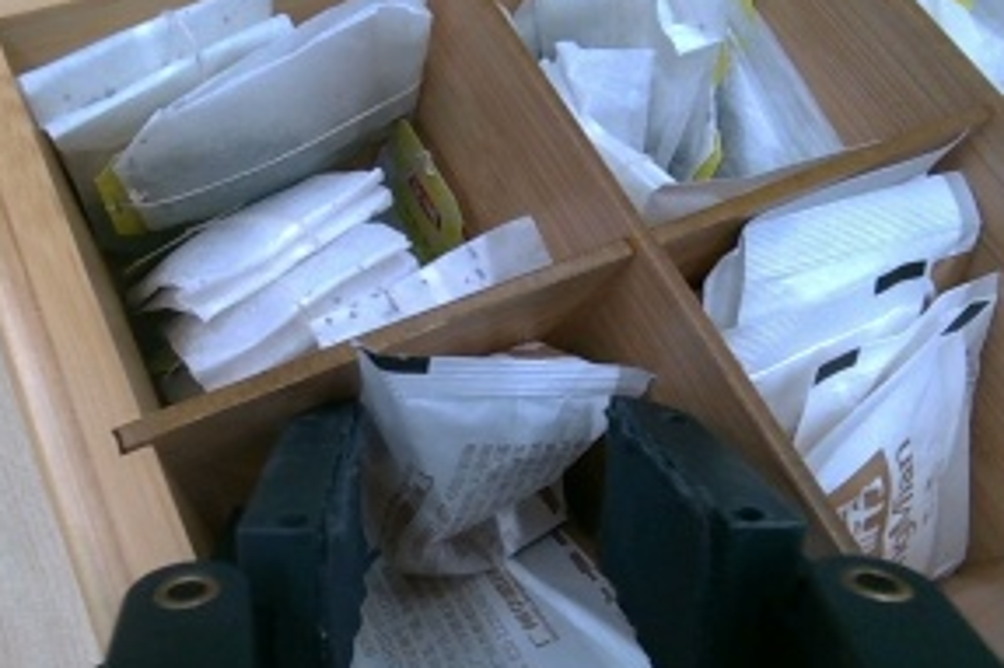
Q1. Give the true size of the white sachet @ (246, 246) along its longest axis.
A1. Estimated 4.4 centimetres.

Q2. Of the two, the packet @ (488, 424) and the white sachet @ (246, 246), which one is farther back?
A2. Looks like the white sachet.

Q3. In the actual world, the packet @ (488, 424) is how far from the white sachet @ (246, 246)?
A3. Close to 5.5 centimetres.

